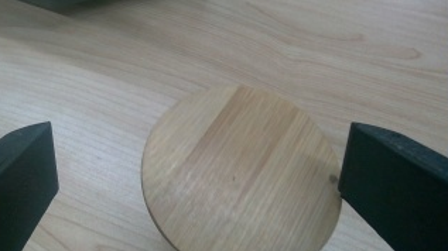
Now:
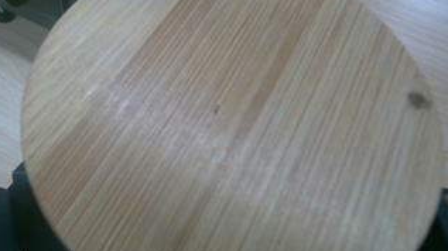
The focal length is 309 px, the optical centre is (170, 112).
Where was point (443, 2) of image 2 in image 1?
out of view
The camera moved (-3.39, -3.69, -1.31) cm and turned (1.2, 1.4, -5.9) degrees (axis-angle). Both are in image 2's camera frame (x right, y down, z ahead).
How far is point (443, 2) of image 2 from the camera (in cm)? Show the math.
Same point in image 1: out of view, so can't triangulate
Depth: about 31.6 cm
